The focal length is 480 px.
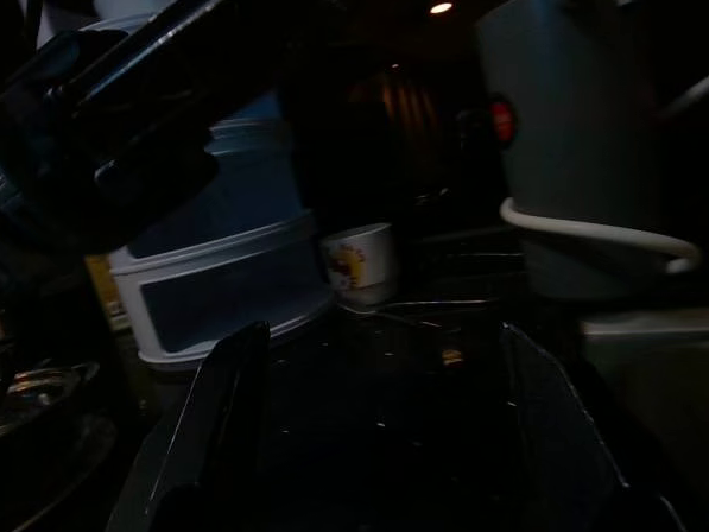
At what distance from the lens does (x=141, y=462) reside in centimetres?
6.8

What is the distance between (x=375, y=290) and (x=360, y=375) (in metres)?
0.183

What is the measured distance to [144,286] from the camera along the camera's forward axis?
47.8cm

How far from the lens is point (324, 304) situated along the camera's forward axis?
0.541m

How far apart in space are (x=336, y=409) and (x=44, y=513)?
6.98 inches

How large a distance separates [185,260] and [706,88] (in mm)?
454

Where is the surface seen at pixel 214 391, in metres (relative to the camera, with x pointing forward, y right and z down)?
(0.079, -0.023, 0.020)

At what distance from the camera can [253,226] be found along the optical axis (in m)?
0.516

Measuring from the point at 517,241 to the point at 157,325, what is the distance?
39.0 centimetres

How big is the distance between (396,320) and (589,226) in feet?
0.645

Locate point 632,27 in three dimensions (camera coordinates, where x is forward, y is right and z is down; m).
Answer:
(0.346, 0.197, -0.169)

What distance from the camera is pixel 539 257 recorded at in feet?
1.384

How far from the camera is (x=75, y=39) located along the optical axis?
0.456 feet

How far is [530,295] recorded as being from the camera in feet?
1.481

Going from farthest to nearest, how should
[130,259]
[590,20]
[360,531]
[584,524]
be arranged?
[130,259] > [590,20] > [360,531] > [584,524]

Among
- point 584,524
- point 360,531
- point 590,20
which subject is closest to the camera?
point 584,524

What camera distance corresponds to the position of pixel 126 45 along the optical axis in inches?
5.05

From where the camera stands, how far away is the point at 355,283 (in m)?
0.547

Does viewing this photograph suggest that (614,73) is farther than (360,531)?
Yes

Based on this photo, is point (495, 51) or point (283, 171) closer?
point (495, 51)

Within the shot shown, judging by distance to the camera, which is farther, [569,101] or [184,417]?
[569,101]

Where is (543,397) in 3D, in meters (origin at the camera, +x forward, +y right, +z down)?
(0.087, 0.034, 0.023)
